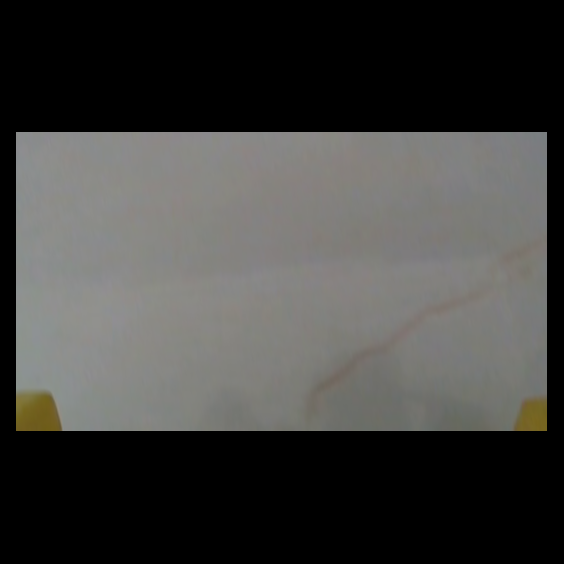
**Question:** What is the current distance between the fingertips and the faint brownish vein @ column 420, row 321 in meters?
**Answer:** 0.074

